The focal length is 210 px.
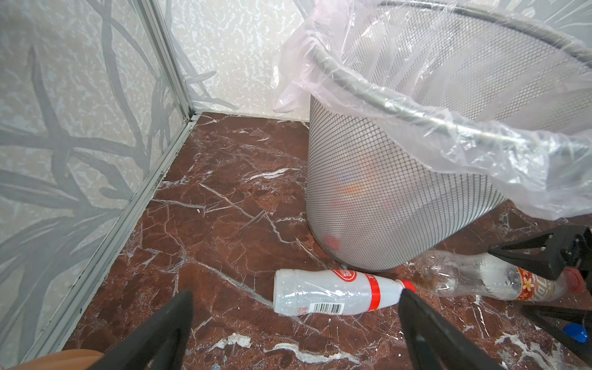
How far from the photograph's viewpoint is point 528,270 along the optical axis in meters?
0.236

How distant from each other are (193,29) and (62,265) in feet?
1.594

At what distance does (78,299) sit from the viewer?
0.307 meters

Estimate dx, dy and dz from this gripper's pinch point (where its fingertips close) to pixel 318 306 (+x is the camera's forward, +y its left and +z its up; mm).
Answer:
(176, -31, -97)

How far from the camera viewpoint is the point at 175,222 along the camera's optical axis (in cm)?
37.5

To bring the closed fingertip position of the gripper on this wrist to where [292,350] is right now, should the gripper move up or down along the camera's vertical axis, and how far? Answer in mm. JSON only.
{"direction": "down", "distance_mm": 156}

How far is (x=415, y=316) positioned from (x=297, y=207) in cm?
32.9

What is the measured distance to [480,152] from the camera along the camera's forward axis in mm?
104

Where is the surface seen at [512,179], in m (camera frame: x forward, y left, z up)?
(0.102, -0.107, 0.002)

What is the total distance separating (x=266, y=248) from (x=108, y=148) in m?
0.349

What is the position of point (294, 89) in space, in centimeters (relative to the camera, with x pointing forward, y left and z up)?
(17.0, 0.0, 7.2)

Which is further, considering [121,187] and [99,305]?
[121,187]

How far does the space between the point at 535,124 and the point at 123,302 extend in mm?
543

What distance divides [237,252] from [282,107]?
0.830ft

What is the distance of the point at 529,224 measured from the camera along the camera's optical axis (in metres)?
0.411

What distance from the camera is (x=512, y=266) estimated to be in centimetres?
30.0

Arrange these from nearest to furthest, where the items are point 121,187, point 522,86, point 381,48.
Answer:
point 522,86 → point 381,48 → point 121,187

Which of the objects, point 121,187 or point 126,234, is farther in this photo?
point 121,187

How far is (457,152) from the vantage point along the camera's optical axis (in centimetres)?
10.7

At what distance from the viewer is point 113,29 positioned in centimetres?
37.8

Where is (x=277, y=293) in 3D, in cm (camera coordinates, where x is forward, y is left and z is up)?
(26.2, 2.2, -12.8)

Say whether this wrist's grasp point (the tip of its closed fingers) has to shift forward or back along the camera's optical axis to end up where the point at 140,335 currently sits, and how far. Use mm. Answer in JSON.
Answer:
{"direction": "back", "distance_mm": 27}

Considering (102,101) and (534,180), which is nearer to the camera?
(534,180)

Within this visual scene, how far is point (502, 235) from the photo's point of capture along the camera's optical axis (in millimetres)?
393

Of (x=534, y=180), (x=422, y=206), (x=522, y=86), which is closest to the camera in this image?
(x=534, y=180)

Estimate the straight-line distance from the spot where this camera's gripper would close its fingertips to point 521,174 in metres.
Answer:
0.125

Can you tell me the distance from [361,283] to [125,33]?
59.0cm
